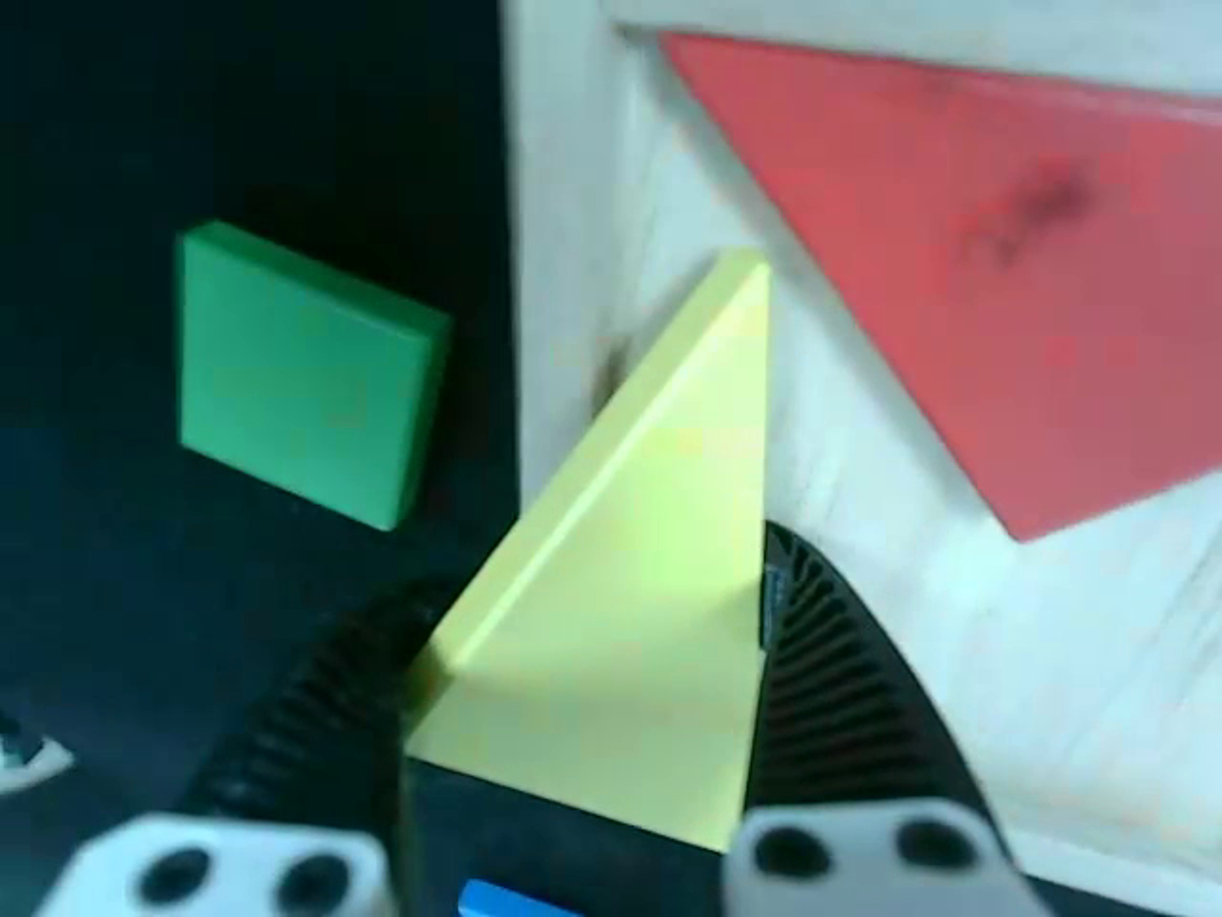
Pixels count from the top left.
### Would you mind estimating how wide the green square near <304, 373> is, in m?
approximately 0.036 meters

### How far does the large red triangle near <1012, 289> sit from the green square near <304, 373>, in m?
approximately 0.087 meters

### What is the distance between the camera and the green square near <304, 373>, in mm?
approximately 117 millimeters

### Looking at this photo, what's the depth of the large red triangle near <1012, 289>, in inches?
approximately 3.5 inches

